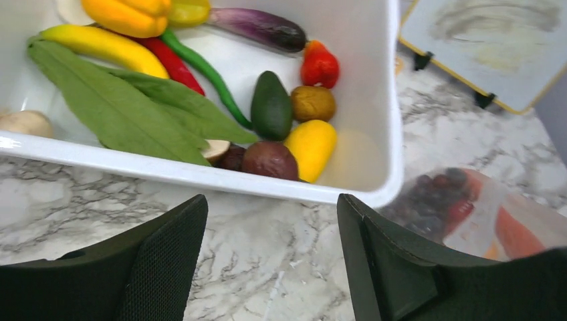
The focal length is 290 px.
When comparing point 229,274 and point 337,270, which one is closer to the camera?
point 229,274

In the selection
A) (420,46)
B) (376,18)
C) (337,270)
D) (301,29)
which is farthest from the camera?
(420,46)

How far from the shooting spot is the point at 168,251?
99mm

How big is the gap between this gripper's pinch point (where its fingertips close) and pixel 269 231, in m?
0.23

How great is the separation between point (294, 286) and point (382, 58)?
0.29m

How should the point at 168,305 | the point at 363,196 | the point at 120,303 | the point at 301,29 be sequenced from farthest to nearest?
the point at 301,29 → the point at 363,196 → the point at 168,305 → the point at 120,303

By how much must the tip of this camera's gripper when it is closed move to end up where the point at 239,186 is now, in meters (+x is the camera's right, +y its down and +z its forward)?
(-0.029, -0.001, 0.079)

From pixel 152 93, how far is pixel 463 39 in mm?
514

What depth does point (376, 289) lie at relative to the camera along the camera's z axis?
0.09 metres

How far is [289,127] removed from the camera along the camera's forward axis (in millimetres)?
371

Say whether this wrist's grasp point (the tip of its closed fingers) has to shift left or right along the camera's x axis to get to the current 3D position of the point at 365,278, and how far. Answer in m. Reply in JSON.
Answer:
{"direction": "right", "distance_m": 0.036}

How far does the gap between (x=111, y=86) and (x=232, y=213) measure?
195mm

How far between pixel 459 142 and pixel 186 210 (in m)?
0.54

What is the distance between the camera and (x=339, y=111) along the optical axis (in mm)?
402

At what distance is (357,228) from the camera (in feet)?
0.37

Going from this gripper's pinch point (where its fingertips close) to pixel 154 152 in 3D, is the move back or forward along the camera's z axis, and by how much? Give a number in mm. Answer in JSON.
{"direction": "forward", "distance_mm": 135}

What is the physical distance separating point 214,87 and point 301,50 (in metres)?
0.15

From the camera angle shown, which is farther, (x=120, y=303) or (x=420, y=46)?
(x=420, y=46)

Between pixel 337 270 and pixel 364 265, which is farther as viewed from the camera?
pixel 337 270

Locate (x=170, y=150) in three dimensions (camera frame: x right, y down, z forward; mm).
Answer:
(-114, -14, 285)

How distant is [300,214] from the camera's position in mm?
391

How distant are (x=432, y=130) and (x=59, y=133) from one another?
54.5 cm

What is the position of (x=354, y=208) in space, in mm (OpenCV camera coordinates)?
(29, 19, 122)

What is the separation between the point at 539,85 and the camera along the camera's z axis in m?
0.52

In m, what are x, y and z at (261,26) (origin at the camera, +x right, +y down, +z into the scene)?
(-0.035, -0.196, 0.409)

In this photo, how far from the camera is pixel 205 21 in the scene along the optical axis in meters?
0.41

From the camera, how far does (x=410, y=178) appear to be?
0.46 meters
